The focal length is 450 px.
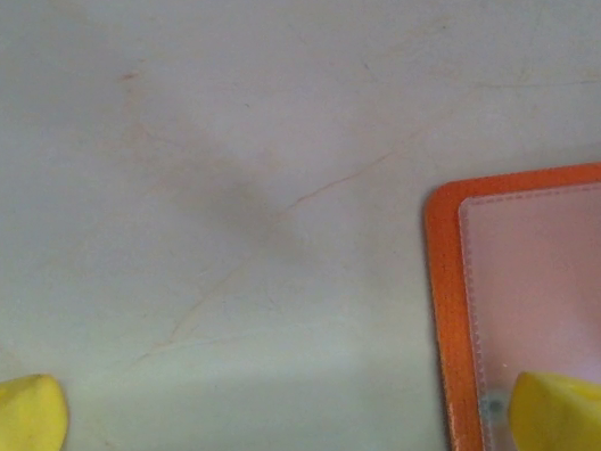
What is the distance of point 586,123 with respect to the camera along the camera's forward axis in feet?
0.357

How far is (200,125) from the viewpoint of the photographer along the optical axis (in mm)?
96

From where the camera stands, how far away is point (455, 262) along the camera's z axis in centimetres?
10.2

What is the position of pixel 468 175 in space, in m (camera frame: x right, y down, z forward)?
(0.038, -0.011, 0.105)

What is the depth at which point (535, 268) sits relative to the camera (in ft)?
0.349

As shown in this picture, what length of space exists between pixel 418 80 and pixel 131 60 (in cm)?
6.4

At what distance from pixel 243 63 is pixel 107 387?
76 mm

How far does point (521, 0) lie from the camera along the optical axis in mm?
107

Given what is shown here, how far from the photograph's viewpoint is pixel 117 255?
0.094m

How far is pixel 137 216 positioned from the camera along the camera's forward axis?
9.4 centimetres

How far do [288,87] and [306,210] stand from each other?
27 mm

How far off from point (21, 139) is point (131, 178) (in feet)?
0.080

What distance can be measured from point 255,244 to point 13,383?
0.055 m

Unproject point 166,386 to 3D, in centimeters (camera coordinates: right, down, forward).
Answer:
(-2.9, 3.5, 9.5)

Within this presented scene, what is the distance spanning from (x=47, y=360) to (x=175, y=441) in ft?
0.107

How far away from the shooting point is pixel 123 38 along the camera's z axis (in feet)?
0.309

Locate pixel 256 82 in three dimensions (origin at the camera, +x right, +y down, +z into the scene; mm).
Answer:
(-10, -31, 98)

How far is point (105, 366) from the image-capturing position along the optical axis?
9.3cm
